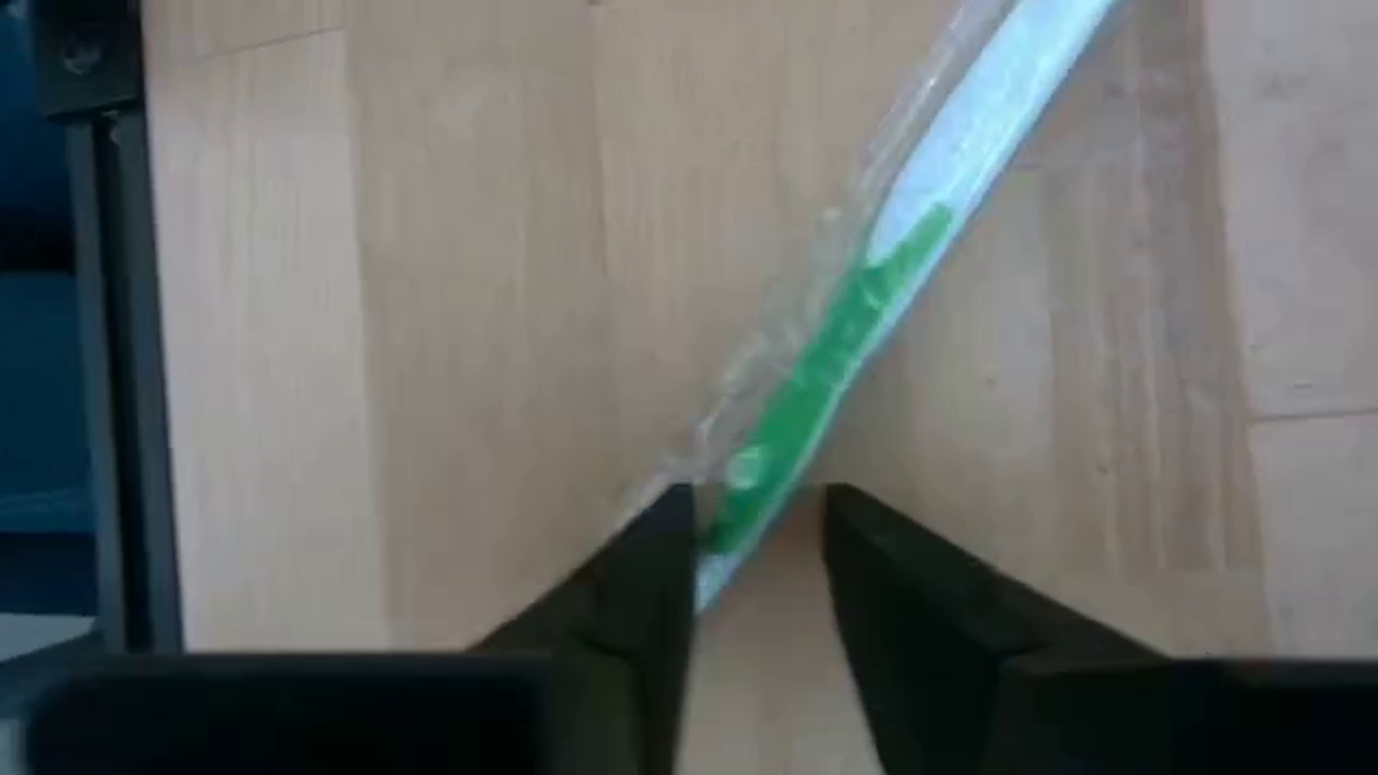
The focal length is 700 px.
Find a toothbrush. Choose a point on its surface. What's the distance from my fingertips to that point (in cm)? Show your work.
Where the fingertips would meet: pixel (759, 509), depth ≈ 10.9 cm
Toothbrush: pixel (1017, 74), depth ≈ 10.2 cm
Ahead = object depth − fingertip depth = 10.2 − 10.9 = -0.7 cm
Right of the fingertips ≈ 3.7 cm
Down from the fingertips ≈ -6.5 cm
Total distance = √(ahead² + right² + down²) = √((-0.7)² + 3.7² + (-6.5)²) = 7.5 cm
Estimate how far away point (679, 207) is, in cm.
11.3
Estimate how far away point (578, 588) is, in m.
0.069
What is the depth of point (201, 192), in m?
0.130
